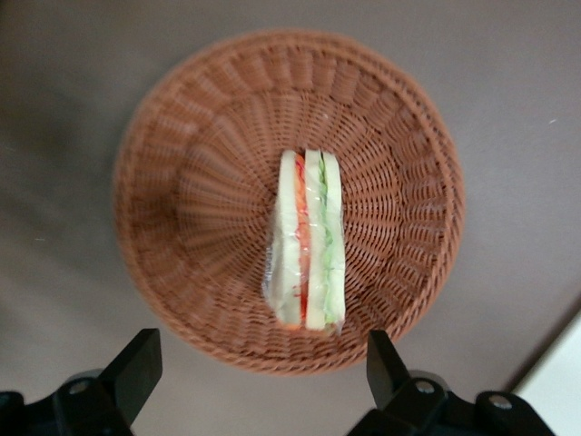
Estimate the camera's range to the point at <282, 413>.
Somewhere near 39.5 centimetres.
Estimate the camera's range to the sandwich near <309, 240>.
Somewhere near 25.9 centimetres.
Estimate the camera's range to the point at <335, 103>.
Somewhere near 31.5 centimetres.
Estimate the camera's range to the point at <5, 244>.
Somewhere near 36.4 centimetres.
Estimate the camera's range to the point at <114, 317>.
Somewhere near 37.7 centimetres.
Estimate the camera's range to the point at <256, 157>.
Somewhere near 32.5 centimetres.
